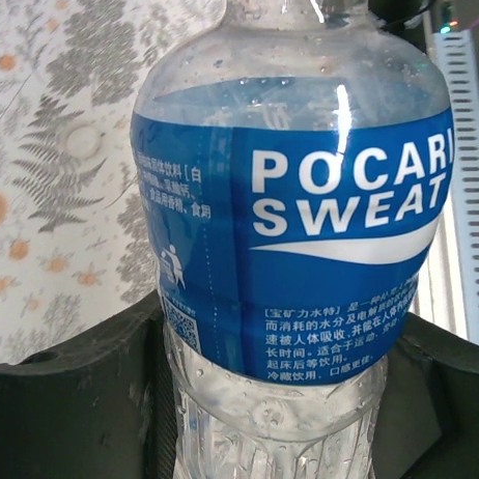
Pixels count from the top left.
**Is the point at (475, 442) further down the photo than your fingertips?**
Yes.

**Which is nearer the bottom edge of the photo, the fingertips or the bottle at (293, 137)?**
The fingertips.

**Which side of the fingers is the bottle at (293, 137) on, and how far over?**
Right by 0.3 cm.

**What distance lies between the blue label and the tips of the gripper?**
About 9.2 cm.

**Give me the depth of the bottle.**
About 5.6 cm.

